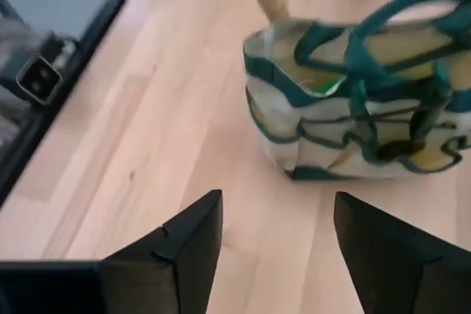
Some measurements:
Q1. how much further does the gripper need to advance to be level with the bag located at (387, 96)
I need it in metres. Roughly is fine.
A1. around 0.09 m

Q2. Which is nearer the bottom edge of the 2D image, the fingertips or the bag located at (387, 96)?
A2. the fingertips

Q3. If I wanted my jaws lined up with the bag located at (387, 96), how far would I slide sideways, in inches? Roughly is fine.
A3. 3 in right

